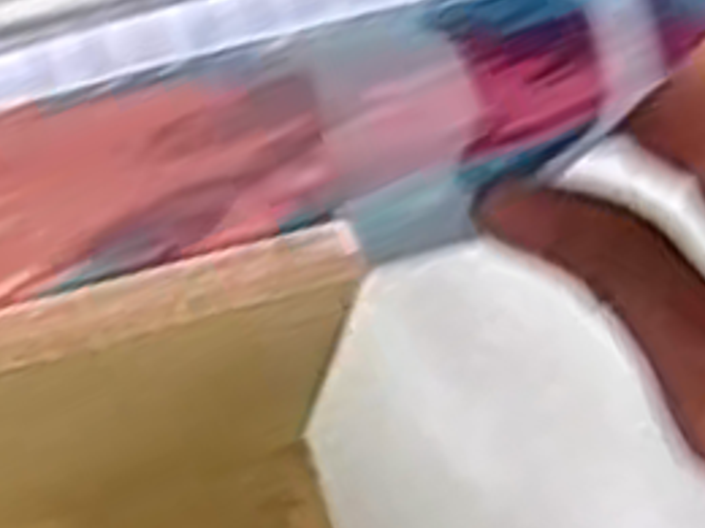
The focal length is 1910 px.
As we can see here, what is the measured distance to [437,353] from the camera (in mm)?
427

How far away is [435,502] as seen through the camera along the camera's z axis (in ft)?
1.35

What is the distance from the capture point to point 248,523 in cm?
40.1

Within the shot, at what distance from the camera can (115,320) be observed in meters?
0.31

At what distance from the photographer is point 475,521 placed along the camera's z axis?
41.3 cm

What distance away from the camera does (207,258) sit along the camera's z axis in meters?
0.31

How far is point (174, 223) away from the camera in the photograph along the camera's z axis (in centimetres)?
30.2

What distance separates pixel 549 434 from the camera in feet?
1.37

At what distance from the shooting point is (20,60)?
0.636 feet
